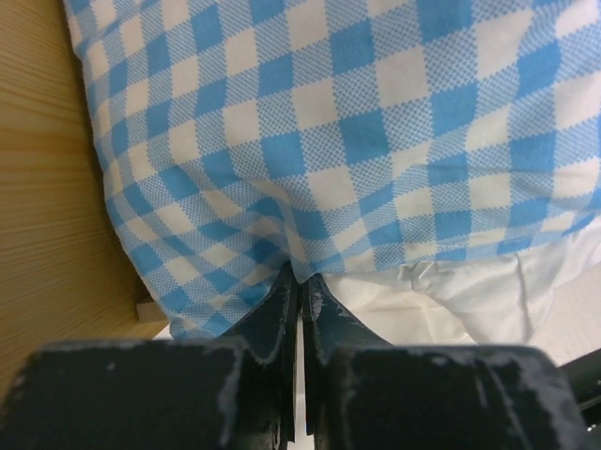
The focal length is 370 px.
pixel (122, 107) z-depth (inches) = 4.8
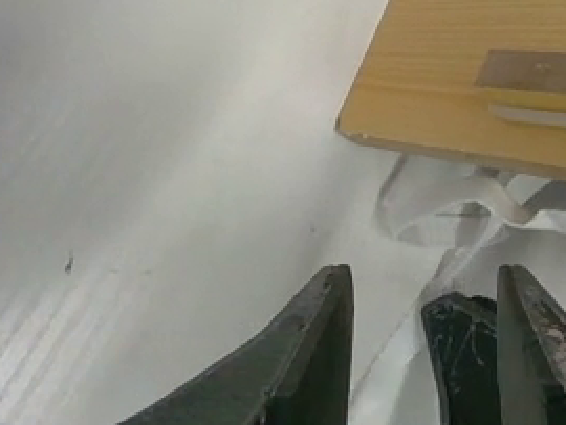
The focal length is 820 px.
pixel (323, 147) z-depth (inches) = 8.6
